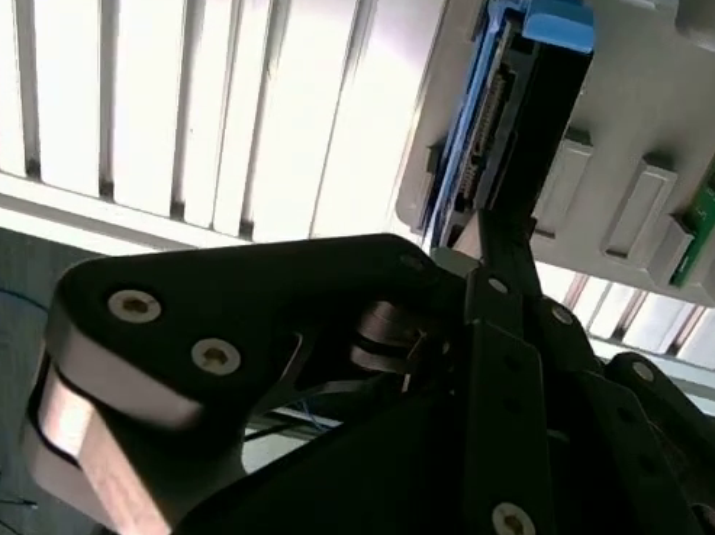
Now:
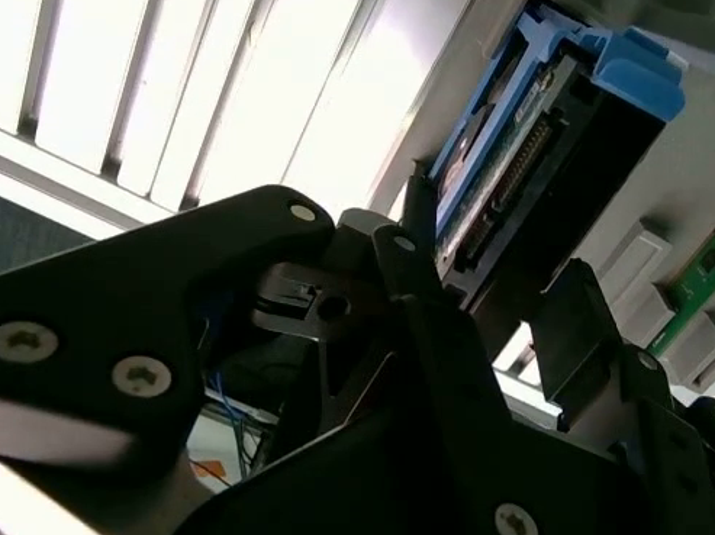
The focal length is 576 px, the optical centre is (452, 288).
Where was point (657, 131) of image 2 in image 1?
[587, 63]
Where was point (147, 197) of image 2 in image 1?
[211, 228]
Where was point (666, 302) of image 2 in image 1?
[684, 228]
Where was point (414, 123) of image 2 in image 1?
[421, 117]
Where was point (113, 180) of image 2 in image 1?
[181, 219]
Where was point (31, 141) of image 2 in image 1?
[111, 200]
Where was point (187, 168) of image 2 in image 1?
[239, 197]
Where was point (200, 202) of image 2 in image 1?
[255, 224]
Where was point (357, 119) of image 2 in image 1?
[372, 122]
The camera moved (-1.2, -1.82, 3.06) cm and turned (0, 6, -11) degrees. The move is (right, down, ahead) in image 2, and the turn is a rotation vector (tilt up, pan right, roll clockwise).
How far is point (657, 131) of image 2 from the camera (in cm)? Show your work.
Same point in image 1: (587, 63)
Lens distortion: small
Without the rotation = (587, 63) rotated by (0, -6, 11) degrees = (564, 92)
Shift in x = 564 - 657 = -93 px
Pixels from centre = 564 - 452 = 112 px
Depth = (focal length * move right - pixels from centre * move ahead) / shift = (576 * (-1.2) - 112 * 3.06) / (-93) = (-691.2 - 342.72) / (-93) = -1033.92 / (-93) = 11.1 cm
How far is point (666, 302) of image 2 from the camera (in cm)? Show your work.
Same point in image 1: (684, 228)
Lens distortion: small
Without the rotation = (684, 228) rotated by (0, -6, 11) degrees = (624, 268)
Shift in x = 624 - 666 = -42 px
Pixels from centre = 624 - 452 = 172 px
Depth = (focal length * move right - pixels from centre * move ahead) / shift = (576 * (-1.2) - 172 * 3.06) / (-42) = (-691.2 - 526.32) / (-42) = -1217.52 / (-42) = 29.0 cm
